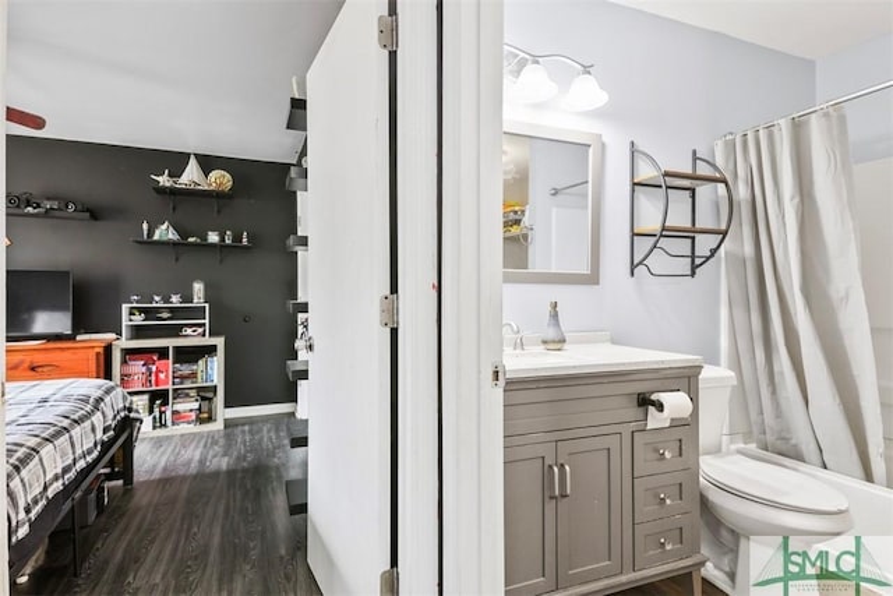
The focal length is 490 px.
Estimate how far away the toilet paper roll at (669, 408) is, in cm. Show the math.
Opposite edges: (647, 410), (693, 410)
Physical size ≈ 15.0 cm
Size in the image = 693 - 647 = 46 px
Depth = focal length × physical size / size in the image = 490 × 15.0 / 46 = 159.8 cm
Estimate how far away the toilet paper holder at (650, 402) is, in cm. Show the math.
Opposite edges: (636, 398), (664, 405)
Physical size ≈ 9.4 cm
Size in the image = √((664 - 636)² + (405 - 398)²) = 29 px
Depth = focal length × physical size / size in the image = 490 × 9.4 / 29 = 158.8 cm
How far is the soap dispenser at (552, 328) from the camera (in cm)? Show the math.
Opposite edges: (556, 301), (546, 349)
Physical size ≈ 20.1 cm
Size in the image = √((556 - 546)² + (349 - 301)²) = 49 px
Depth = focal length × physical size / size in the image = 490 × 20.1 / 49 = 201.0 cm
